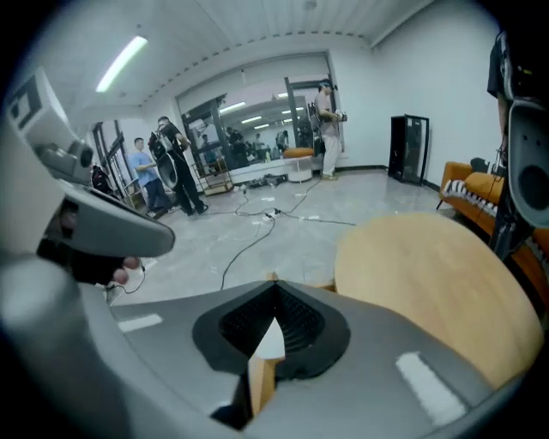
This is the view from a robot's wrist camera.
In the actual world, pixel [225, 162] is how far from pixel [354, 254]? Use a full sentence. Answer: In the real scene, pixel [225, 162] and pixel [354, 254] are separated by 3.18 meters, point to point.
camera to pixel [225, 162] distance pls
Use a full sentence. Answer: The range from the camera to pixel [225, 162] is 2.78 meters.
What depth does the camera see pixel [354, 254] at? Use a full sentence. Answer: In this image, the depth of pixel [354, 254] is roughly 0.25 meters.
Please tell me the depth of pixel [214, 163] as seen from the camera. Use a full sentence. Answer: Pixel [214, 163] appears at a camera distance of 2.75 meters.
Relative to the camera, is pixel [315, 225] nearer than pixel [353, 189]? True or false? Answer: true
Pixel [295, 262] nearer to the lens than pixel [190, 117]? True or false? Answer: true
